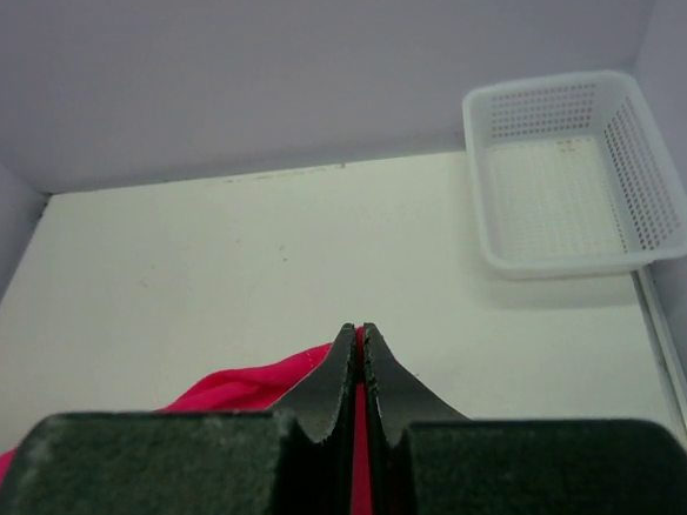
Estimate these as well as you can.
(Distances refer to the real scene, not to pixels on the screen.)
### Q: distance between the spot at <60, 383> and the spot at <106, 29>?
56.4 centimetres

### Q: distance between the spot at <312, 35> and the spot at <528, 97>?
35.9 centimetres

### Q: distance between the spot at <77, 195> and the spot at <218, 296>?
46.8 centimetres

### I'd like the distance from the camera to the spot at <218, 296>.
78.8 centimetres

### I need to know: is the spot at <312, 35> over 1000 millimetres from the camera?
no

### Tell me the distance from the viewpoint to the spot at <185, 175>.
98.2 centimetres

